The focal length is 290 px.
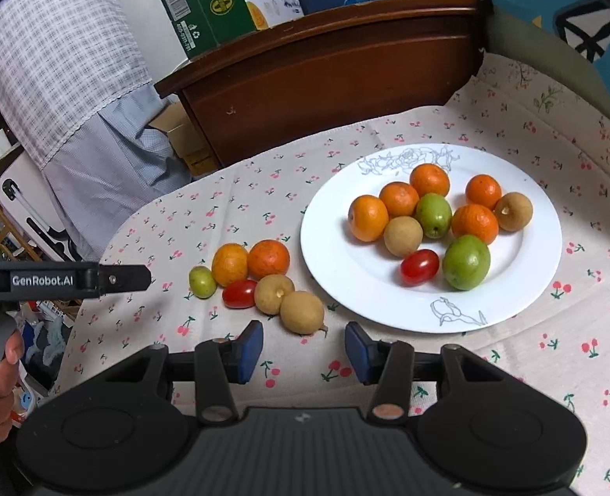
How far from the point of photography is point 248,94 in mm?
378

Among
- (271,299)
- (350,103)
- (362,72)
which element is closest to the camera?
(271,299)

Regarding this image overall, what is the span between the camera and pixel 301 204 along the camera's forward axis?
11.21 inches

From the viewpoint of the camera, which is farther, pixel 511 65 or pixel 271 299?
pixel 511 65

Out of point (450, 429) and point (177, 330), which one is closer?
point (450, 429)

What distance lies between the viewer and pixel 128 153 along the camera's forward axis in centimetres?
53.4

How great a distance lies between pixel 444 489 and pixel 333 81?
1.387 feet

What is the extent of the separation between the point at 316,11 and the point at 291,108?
1.051 feet

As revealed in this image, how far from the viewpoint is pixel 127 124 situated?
19.83 inches

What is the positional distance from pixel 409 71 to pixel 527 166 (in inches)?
8.19

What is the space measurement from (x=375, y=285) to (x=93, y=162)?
0.64 metres

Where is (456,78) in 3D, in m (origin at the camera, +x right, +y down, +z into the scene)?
(0.214, -0.241, 0.321)

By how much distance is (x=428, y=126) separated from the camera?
12.62 inches

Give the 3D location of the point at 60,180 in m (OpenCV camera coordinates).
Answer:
(-0.574, -0.168, 0.492)

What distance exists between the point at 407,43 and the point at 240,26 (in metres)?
0.22

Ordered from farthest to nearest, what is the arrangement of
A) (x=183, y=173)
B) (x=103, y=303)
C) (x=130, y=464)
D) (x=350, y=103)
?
(x=183, y=173)
(x=350, y=103)
(x=103, y=303)
(x=130, y=464)

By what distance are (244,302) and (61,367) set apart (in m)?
0.26

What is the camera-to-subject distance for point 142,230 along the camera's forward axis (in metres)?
0.37

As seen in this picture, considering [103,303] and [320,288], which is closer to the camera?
[320,288]

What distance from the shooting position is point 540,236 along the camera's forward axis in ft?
0.51

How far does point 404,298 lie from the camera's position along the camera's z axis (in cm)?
16.5

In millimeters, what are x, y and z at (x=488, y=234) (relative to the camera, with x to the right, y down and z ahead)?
(115, -10, 157)

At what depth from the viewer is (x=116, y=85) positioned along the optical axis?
1.549 ft
